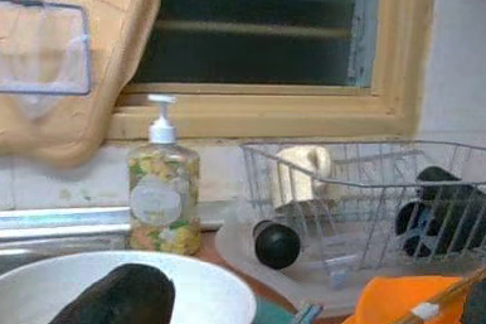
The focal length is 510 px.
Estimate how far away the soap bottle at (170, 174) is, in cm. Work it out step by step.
Physical size ≈ 7.9 cm
Endpoints: (129, 175), (198, 174)
Size in pixels = √((198 − 129)² + (175 − 174)²) = 69 px
Depth = focal length × physical size ÷ size in pixels = 510 × 7.9 ÷ 69 = 58.4 cm
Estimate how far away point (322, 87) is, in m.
0.809
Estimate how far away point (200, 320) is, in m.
0.347
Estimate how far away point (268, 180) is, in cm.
66.4
